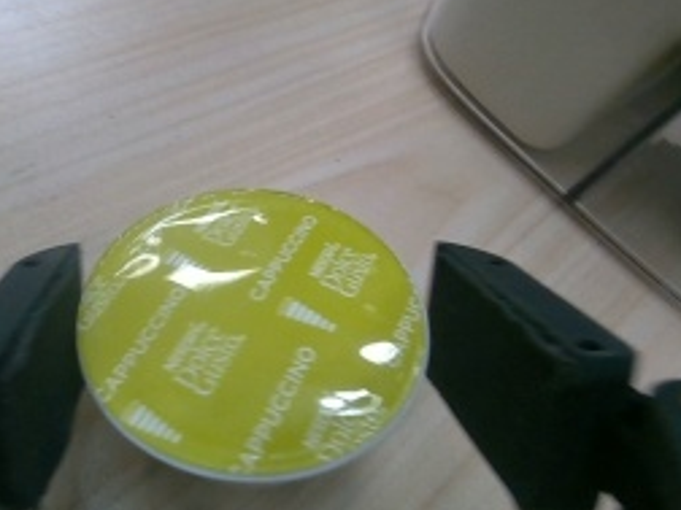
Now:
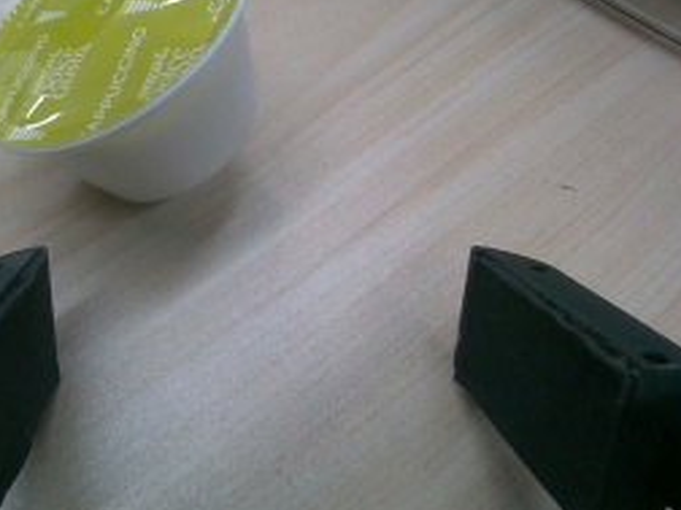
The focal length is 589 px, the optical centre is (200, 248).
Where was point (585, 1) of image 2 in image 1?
[596, 239]
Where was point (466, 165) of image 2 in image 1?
hidden
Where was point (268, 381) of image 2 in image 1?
out of view
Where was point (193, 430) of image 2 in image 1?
out of view
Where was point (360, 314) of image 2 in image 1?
out of view
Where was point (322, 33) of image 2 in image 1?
hidden
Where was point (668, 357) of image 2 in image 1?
on the gripper
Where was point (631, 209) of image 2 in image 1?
hidden
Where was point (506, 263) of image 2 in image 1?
on the gripper
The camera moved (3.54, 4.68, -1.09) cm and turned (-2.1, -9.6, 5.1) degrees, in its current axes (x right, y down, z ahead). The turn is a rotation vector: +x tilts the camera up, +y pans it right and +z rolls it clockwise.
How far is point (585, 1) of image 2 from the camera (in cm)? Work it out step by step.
Same point in image 1: (596, 239)
Lens distortion: small
Without the rotation = (596, 239) rotated by (2.1, 9.6, -5.1) degrees = (757, 169)
Shift in x = 757 - 585 = 172 px
Pixels from centre = 757 - 200 = 557 px
Depth = (focal length * move right - pixels from centre * move ahead) / shift = (589 * 3.54 - 557 * (-1.09)) / 172 = (2085.06 - (-607.13)) / 172 = 2692.19 / 172 = 15.7 cm
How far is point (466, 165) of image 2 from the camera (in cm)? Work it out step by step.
Same point in image 1: hidden, so can't triangulate
Depth by eye ~ 12.9 cm
